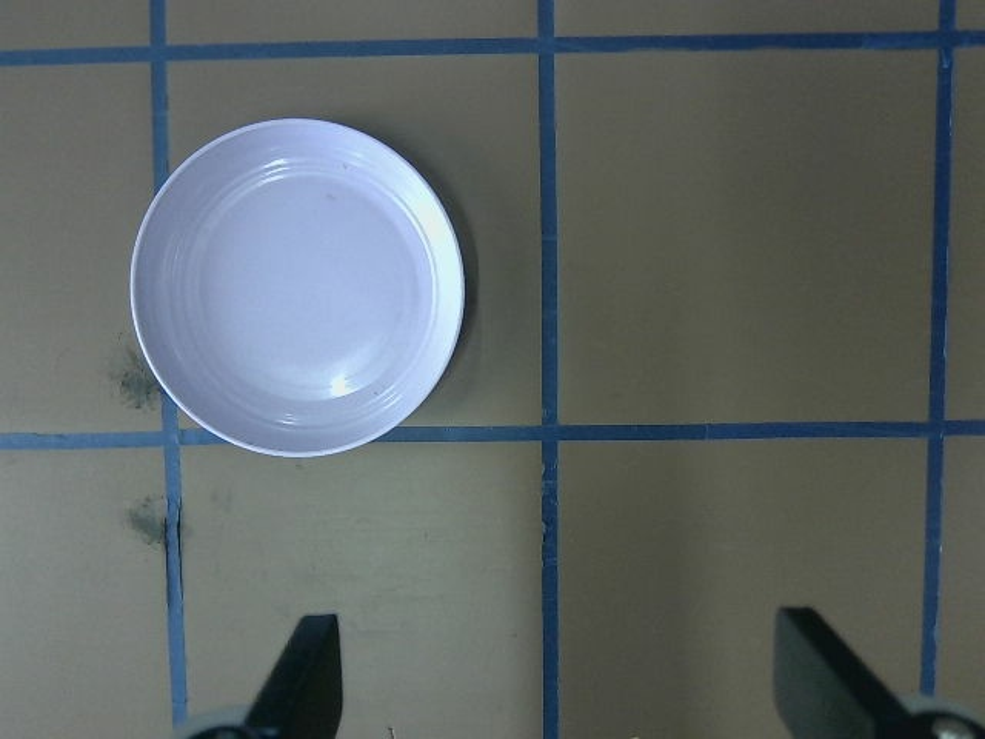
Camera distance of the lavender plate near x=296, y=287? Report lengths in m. 0.445 m.
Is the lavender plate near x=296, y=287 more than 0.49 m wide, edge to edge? No.
